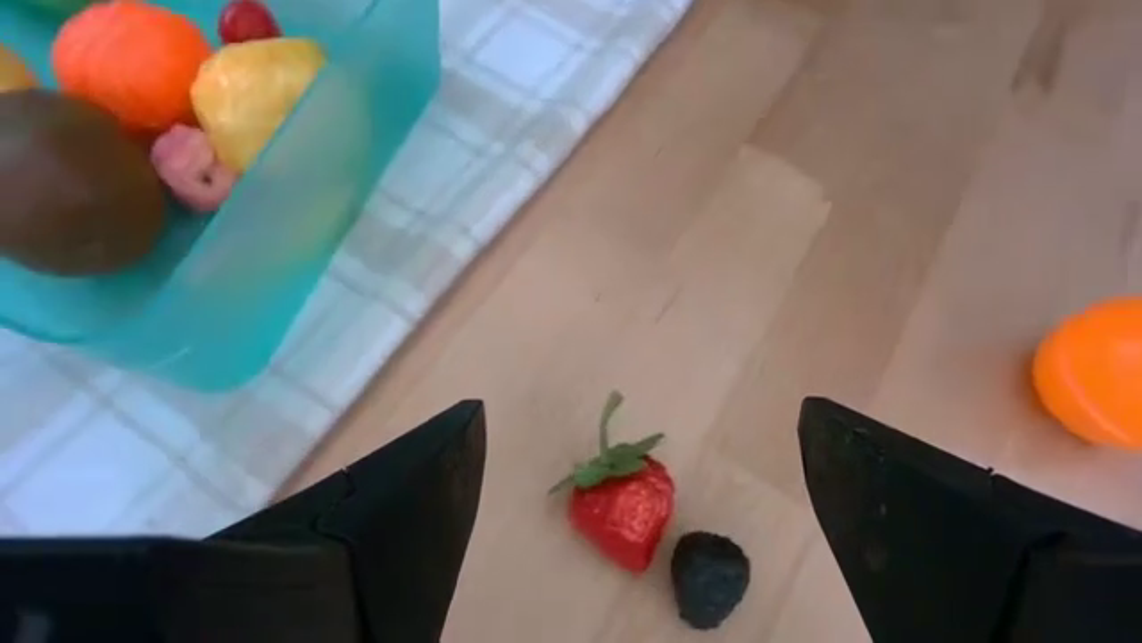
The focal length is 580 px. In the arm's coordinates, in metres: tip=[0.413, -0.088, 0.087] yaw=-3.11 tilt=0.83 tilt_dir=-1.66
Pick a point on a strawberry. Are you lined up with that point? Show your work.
Strawberry: at (623, 509)
Spot straight below the gripper: (582, 498)
Gap right in the image ≈ 0.012 m
Gap up in the image ≈ -0.004 m
Image right, in the arm's axes = (cos(yaw), sin(yaw)) = (cos(-3.11), sin(-3.11)) = (-1.000, -0.032)
Image up, in the arm's axes = (-sin(yaw), cos(yaw)) = (0.032, -1.000)
Move = gap right × image right + gap up × image up = 0.012 × (-1.000, -0.032) + (-0.004) × (0.032, -1.000) = (-0.012, 0.004) m
New position = tip + move = (0.413, -0.088) + (-0.012, 0.004) = (0.401, -0.084) m
Distance to move = √((-0.012)² + 0.004²) = 0.013 m
Lined up (within 0.02 m)? 0.013 < 0.02, so yes
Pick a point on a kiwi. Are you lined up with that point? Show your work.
Kiwi: at (66, 179)
Spot straight below the gripper: (582, 498)
Gap right in the image ≈ -0.159 m
Gap up in the image ≈ 0.085 m
Image right, in the arm's axes = (cos(yaw), sin(yaw)) = (cos(-3.11), sin(-3.11)) = (-1.000, -0.032)
Image up, in the arm's axes = (-sin(yaw), cos(yaw)) = (0.032, -1.000)
Move = gap right × image right + gap up × image up = -0.159 × (-1.000, -0.032) + 0.085 × (0.032, -1.000) = (0.162, -0.080) m
New position = tip + move = (0.413, -0.088) + (0.162, -0.080) = (0.575, -0.168) m
Distance to move = √(0.162² + (-0.080)²) = 0.181 m
Lined up (within 0.02 m)? 0.181 ≥ 0.02, so no
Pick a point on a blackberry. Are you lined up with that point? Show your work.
Blackberry: at (709, 577)
Spot straight below the gripper: (582, 498)
Gap right in the image ≈ 0.038 m
Gap up in the image ≈ -0.021 m
Image right, in the arm's axes = (cos(yaw), sin(yaw)) = (cos(-3.11), sin(-3.11)) = (-1.000, -0.032)
Image up, in the arm's axes = (-sin(yaw), cos(yaw)) = (0.032, -1.000)
Move = gap right × image right + gap up × image up = 0.038 × (-1.000, -0.032) + (-0.021) × (0.032, -1.000) = (-0.039, 0.020) m
New position = tip + move = (0.413, -0.088) + (-0.039, 0.020) = (0.374, -0.068) m
Distance to move = √((-0.039)² + 0.020²) = 0.044 m
Lined up (within 0.02 m)? 0.044 ≥ 0.02, so no
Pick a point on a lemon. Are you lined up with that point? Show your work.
Lemon: at (254, 95)
Spot straight below the gripper: (582, 498)
Gap right in the image ≈ -0.112 m
Gap up in the image ≈ 0.122 m
Image right, in the arm's axes = (cos(yaw), sin(yaw)) = (cos(-3.11), sin(-3.11)) = (-1.000, -0.032)
Image up, in the arm's axes = (-sin(yaw), cos(yaw)) = (0.032, -1.000)
Move = gap right × image right + gap up × image up = -0.112 × (-1.000, -0.032) + 0.122 × (0.032, -1.000) = (0.116, -0.118) m
New position = tip + move = (0.413, -0.088) + (0.116, -0.118) = (0.529, -0.206) m
Distance to move = √(0.116² + (-0.118)²) = 0.165 m
Lined up (within 0.02 m)? 0.165 ≥ 0.02, so no
